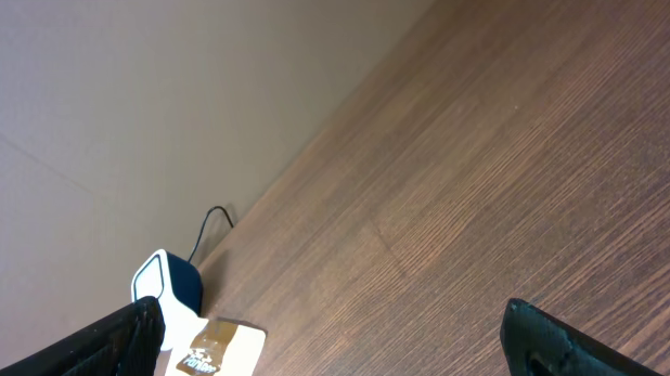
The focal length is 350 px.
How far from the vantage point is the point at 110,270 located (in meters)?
0.610

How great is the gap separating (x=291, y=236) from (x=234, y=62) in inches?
11.39

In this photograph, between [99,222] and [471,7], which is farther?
[99,222]

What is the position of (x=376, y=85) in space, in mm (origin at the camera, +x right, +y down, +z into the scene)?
(67, -165, 562)

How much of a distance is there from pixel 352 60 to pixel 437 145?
0.990 feet

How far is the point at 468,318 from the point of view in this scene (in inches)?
9.09

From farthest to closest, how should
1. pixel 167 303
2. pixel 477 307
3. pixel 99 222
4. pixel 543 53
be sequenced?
pixel 99 222
pixel 167 303
pixel 543 53
pixel 477 307

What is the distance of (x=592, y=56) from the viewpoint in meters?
0.286

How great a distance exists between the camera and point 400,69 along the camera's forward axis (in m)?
0.532

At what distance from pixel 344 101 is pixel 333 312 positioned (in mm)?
397

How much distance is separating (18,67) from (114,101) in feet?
0.384

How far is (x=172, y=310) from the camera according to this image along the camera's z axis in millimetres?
489

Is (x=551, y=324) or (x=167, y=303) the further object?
(x=167, y=303)

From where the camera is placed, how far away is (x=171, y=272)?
52.0 centimetres

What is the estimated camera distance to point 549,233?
0.742ft

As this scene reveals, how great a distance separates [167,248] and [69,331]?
0.235m

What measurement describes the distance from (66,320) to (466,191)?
2.338ft

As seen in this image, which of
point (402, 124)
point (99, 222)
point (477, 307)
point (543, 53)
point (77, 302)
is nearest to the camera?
point (477, 307)

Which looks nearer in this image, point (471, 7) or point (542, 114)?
point (542, 114)

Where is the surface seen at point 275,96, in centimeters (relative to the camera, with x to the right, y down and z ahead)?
(-9.8, -15.1, 58.2)

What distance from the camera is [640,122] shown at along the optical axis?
227 millimetres

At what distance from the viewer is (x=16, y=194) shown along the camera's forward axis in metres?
0.526

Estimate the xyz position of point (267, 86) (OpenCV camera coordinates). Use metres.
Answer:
(-0.111, -0.167, 0.572)
